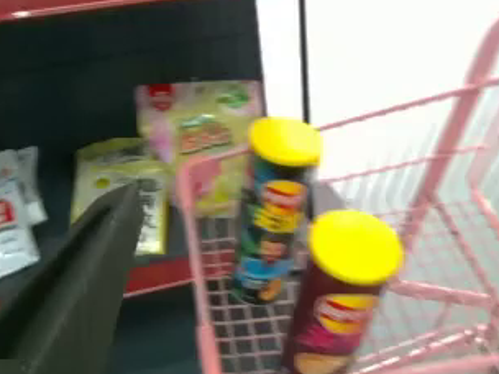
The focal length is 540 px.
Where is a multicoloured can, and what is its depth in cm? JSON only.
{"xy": [283, 138], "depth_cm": 46.8}
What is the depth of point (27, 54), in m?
0.79
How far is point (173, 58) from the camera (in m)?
0.85
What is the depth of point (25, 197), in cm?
80.9
